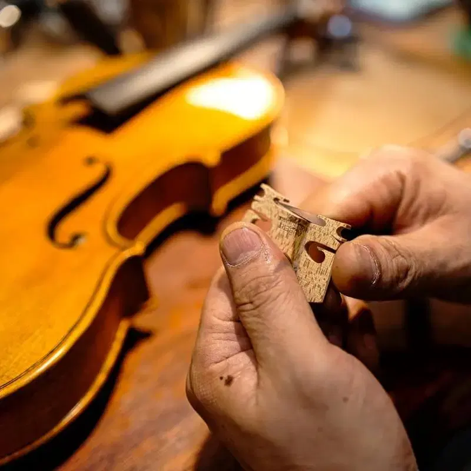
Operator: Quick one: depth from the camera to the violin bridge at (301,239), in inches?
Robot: About 9.1 inches from the camera.
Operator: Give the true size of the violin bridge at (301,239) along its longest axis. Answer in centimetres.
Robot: Best guess, 3.9 centimetres.
